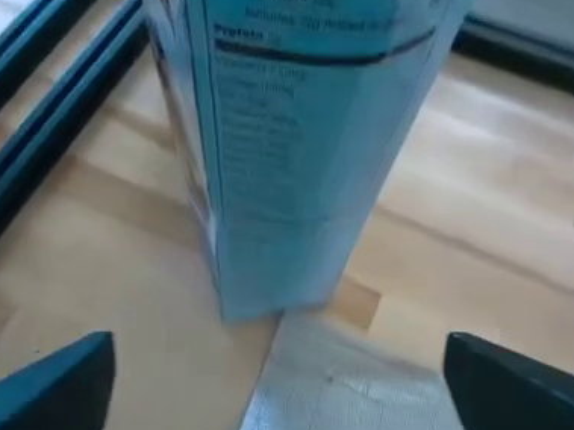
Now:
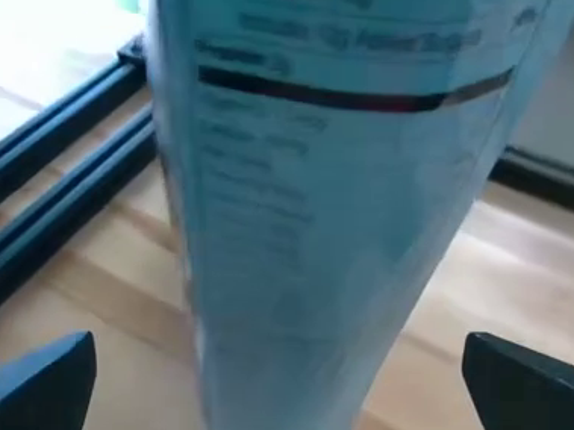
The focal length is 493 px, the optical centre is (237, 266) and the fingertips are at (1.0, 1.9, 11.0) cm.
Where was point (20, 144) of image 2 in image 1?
[5, 53]
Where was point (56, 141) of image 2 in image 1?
[39, 47]
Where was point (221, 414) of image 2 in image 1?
[232, 290]
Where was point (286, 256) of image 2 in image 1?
[281, 164]
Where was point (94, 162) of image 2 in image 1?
[81, 67]
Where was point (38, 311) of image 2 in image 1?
[54, 214]
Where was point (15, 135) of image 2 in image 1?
out of view
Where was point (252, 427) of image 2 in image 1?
[257, 298]
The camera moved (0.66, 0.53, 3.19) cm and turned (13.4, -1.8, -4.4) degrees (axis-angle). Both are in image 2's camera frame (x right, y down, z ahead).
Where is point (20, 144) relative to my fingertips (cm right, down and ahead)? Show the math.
Same point in image 1: (5, 53)
Lens distortion: small
Corrected for the turn = (5, 53) rotated by (-13.4, 1.8, 4.4) degrees = (51, 166)
Shift in x = 51 − 20 = 31 px
Pixels from centre = 51 − 237 = -186 px
Depth = (focal length × move right − pixels from centre × move ahead) / shift = (493 × 0.66 − (-186) × 3.19) / 31 = (325.38 − (-593.34)) / 31 = 918.72 / 31 = 29.6 cm
Right of the camera ≈ -13.2 cm
Down from the camera ≈ -7.4 cm
Offset = (right, down, depth) − fingertips = (-13.2, -7.4, 29.6) − (1.0, 1.9, 11.0) = (-14.2, -9.3, 18.6) cm
Would closing now pinch that exact spot? no
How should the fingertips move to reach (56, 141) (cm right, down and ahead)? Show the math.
Same point in image 1: (39, 47)
Lens distortion: small
Corrected for the turn = (39, 47) rotated by (-13.4, 1.8, 4.4) degrees = (82, 163)
Shift in x = 82 − 56 = 26 px
Pixels from centre = 82 − 237 = -155 px
Depth = (focal length × move right − pixels from centre × move ahead) / shift = (493 × 0.66 − (-155) × 3.19) / 26 = (325.38 − (-494.45)) / 26 = 819.83 / 26 = 31.5 cm
Right of the camera ≈ -11.7 cm
Down from the camera ≈ -8.1 cm
Offset = (right, down, depth) − fingertips = (-11.7, -8.1, 31.5) − (1.0, 1.9, 11.0) = (-12.7, -10.0, 20.5) cm
Would closing now pinch that exact spot? no
